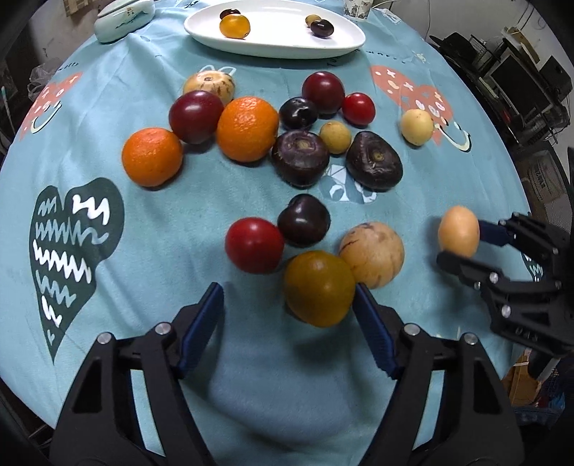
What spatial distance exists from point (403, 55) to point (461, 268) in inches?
15.19

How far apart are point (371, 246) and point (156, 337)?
0.364ft

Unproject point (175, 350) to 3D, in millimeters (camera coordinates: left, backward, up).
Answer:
(40, -62, -44)

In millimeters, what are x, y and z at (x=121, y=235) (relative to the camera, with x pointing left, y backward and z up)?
(113, -120, -6)

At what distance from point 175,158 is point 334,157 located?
118 mm

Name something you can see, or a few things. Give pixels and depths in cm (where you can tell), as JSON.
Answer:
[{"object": "olive-yellow tomato", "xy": [319, 288], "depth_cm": 10.0}, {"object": "white oval plate", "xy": [280, 43]}, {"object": "light blue cloth", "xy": [107, 151], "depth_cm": 13.6}]

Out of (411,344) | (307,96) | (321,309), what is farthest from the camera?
(307,96)

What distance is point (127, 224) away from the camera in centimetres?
12.3

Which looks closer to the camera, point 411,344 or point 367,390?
point 411,344

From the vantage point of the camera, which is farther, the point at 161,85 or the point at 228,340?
the point at 161,85

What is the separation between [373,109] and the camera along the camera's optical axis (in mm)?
168

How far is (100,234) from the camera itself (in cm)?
11.6

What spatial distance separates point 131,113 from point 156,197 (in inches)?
4.27

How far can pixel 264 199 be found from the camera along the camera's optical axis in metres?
0.144

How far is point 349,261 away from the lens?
0.119m

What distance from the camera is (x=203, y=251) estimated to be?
0.128 m

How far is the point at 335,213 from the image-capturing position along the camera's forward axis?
0.151 m

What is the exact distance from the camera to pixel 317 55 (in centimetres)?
18.3
